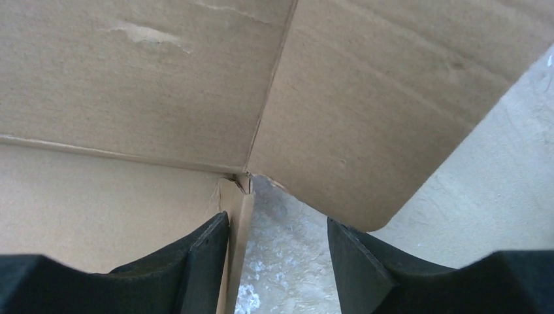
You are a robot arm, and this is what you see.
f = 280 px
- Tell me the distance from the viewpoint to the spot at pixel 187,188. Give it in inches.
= 7.2
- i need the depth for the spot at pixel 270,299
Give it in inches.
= 7.6
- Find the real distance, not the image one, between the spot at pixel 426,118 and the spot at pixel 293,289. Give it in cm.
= 15.5
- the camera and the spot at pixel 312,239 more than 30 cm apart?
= Nope.
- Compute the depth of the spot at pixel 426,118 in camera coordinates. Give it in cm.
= 8.2
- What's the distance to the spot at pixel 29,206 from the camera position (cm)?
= 16.8
